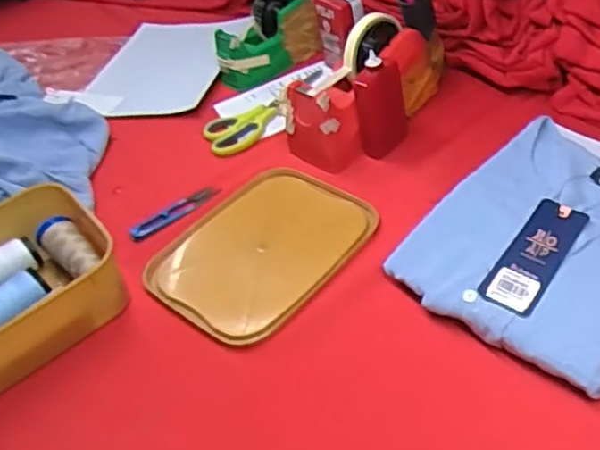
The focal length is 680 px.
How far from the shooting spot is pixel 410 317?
0.575 m

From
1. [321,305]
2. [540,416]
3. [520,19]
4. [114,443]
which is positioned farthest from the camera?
[520,19]

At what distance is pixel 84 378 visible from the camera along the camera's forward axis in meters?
0.604

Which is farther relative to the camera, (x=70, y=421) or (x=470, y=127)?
(x=470, y=127)

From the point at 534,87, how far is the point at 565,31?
77 millimetres

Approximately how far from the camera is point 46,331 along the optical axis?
606mm

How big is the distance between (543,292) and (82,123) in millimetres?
604

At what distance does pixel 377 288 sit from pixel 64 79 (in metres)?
0.622

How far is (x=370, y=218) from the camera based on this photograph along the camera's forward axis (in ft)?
2.206

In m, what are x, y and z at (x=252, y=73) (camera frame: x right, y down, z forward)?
(-0.061, -0.201, 0.902)

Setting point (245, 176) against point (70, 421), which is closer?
point (70, 421)

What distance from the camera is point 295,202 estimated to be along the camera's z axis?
0.706m

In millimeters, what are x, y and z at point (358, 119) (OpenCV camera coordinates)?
(63, -113, 719)

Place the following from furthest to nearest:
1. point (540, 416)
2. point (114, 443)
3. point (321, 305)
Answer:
1. point (321, 305)
2. point (114, 443)
3. point (540, 416)

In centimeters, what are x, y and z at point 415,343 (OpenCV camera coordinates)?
(9.6, 9.7, 55.8)

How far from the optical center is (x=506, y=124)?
74.7 cm

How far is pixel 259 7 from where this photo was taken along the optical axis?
0.909 m

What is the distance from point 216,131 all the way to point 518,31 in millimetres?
375

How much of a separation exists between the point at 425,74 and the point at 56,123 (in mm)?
453

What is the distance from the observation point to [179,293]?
676mm

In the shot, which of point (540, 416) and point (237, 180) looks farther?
point (237, 180)

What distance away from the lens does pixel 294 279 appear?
0.659m

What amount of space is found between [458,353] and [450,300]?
4.5cm
